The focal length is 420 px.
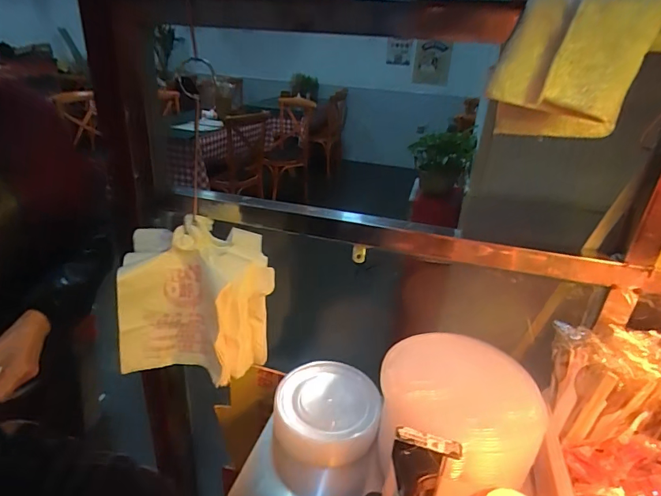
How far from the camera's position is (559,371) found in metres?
0.61

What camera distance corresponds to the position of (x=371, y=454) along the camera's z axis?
2.037 ft

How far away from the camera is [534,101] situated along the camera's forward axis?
0.49m

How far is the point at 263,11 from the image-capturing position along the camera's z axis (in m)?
0.54

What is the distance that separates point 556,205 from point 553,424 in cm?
101.8

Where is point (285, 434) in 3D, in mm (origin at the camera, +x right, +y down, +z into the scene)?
(-69, 286, 646)

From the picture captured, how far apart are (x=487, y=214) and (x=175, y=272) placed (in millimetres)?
1238

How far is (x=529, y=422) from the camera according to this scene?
536 millimetres

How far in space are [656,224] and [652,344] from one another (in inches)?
6.48

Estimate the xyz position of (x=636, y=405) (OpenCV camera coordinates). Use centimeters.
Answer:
(39.2, 20.2, 54.0)

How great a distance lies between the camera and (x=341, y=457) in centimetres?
63.2

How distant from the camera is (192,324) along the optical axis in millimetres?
737

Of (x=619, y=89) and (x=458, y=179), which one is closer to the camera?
(x=619, y=89)

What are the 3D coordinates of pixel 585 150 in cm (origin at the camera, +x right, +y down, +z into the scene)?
(78.8, -30.0, 130.2)

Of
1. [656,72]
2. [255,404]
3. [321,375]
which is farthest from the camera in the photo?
[656,72]

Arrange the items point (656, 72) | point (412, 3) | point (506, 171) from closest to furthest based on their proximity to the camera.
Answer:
1. point (412, 3)
2. point (656, 72)
3. point (506, 171)

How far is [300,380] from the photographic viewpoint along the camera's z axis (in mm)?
711

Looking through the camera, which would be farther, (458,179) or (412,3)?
(458,179)

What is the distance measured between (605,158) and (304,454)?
122.4cm

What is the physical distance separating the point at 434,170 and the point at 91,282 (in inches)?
54.85

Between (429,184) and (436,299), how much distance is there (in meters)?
1.00

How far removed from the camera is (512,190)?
4.927 feet

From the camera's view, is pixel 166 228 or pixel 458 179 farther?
pixel 458 179
